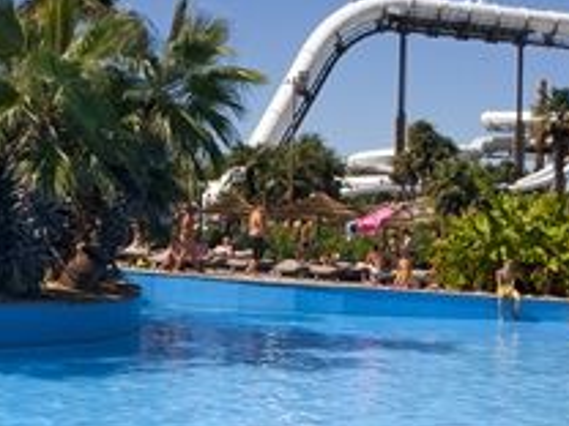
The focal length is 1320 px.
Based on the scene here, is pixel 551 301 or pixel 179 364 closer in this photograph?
pixel 179 364

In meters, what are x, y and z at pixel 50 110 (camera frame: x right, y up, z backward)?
(-2.89, 1.26, -16.05)

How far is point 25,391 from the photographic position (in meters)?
13.1

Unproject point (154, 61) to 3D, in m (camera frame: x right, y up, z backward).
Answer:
(-1.77, 2.06, -17.77)

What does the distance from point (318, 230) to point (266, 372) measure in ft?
70.2

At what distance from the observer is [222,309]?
2458cm

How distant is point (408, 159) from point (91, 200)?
38.1m

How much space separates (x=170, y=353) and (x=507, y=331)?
263 inches

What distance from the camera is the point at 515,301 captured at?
2263cm

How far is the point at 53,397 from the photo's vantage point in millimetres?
12876

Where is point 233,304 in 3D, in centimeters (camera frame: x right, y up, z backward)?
(-97, -170, -2486)

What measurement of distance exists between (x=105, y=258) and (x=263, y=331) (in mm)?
2835

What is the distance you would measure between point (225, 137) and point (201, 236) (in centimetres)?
1640

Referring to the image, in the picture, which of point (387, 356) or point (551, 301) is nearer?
point (387, 356)

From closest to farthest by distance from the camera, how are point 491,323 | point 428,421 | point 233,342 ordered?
point 428,421
point 233,342
point 491,323

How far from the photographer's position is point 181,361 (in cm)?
1606

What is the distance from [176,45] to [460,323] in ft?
25.6

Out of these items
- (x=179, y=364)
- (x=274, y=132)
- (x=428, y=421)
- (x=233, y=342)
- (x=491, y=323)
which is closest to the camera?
(x=428, y=421)

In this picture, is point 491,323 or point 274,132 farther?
point 274,132

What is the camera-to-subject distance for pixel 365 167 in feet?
261

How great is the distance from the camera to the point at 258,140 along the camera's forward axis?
53.5m

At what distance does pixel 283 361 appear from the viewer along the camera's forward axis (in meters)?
16.5

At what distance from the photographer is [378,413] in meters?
12.7
